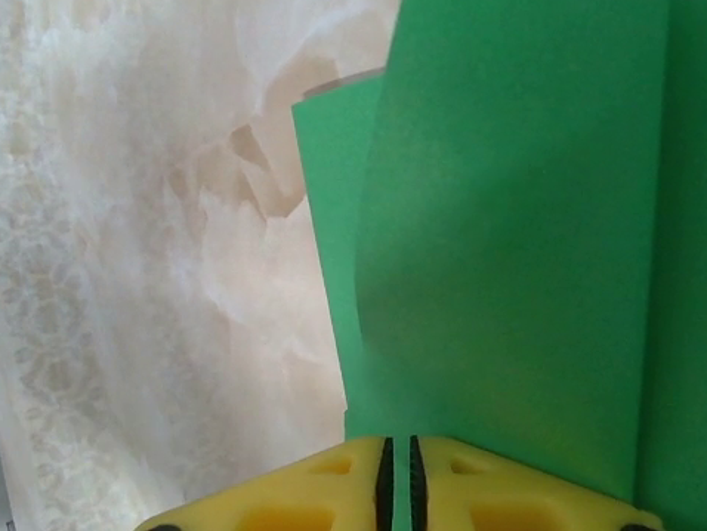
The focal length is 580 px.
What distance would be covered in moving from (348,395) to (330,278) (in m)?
0.023

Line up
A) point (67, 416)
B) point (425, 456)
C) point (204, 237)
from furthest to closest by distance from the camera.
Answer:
1. point (67, 416)
2. point (204, 237)
3. point (425, 456)

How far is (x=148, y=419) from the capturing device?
0.207 meters

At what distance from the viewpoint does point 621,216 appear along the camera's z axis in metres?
0.061

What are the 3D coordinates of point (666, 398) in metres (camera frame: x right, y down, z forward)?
(0.035, 0.015, 0.064)

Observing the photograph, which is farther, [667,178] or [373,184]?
[373,184]

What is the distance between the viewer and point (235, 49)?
0.395ft

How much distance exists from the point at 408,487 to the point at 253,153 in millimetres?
72

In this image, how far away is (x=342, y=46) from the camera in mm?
95

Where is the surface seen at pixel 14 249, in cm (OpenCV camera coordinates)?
(-18.4, -0.9, 33.0)

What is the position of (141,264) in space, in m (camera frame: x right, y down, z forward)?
(-0.065, -0.001, 0.185)

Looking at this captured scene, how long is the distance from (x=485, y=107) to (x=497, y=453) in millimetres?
48

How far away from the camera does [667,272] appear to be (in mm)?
61

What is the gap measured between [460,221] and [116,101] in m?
0.138

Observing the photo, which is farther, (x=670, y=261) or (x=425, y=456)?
(x=425, y=456)

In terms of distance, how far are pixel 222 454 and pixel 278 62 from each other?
0.107m

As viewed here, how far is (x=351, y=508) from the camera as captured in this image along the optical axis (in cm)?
6.9

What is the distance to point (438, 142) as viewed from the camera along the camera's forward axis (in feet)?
0.247

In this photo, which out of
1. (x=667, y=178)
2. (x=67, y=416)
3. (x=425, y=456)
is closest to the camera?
(x=667, y=178)

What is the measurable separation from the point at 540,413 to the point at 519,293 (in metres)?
0.016

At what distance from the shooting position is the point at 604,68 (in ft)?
0.191

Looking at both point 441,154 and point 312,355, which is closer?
point 441,154

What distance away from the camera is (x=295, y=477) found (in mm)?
77
